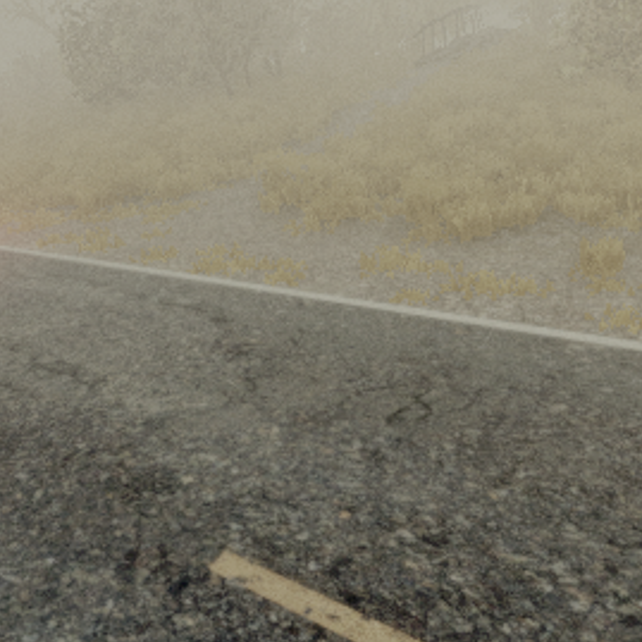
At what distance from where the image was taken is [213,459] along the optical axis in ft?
17.2

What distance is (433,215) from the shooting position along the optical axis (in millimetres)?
9701

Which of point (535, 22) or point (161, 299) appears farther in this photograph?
point (535, 22)

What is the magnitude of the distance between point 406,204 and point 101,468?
5.89 m

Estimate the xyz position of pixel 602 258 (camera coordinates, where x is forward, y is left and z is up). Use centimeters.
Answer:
(799, -252, 56)

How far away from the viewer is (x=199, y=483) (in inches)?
197

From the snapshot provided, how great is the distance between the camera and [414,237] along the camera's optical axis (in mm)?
9655

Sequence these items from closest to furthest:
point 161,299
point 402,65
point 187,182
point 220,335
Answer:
1. point 220,335
2. point 161,299
3. point 187,182
4. point 402,65

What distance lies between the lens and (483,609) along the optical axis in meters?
3.94

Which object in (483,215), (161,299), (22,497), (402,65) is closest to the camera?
(22,497)

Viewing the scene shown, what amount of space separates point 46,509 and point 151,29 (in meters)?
19.5

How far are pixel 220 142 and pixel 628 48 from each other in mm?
7890

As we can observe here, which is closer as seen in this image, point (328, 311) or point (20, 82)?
point (328, 311)

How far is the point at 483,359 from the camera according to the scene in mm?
6385

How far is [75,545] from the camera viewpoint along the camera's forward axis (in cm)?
448

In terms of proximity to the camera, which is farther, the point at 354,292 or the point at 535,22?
the point at 535,22

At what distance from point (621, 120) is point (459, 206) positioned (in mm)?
4797

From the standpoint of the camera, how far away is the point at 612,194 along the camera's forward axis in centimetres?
994

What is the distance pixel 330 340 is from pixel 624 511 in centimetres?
292

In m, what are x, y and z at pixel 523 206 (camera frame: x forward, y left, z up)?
(9.42, -2.16, 1.27)

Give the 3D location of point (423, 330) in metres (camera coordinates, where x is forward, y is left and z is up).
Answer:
(6.98, -0.82, -0.10)

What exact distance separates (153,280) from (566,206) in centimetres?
482

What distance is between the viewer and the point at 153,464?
17.2ft
